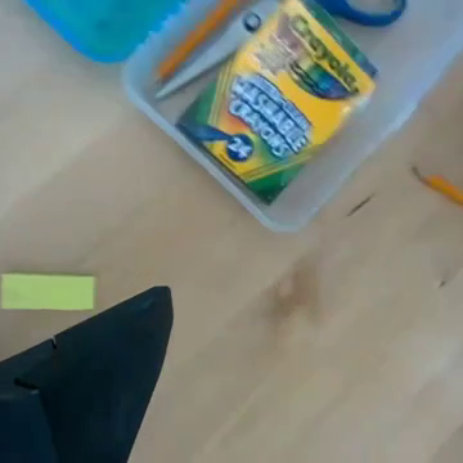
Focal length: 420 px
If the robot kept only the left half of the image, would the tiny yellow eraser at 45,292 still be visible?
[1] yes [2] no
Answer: [1]
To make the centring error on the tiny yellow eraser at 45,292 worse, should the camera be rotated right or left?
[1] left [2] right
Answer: [2]
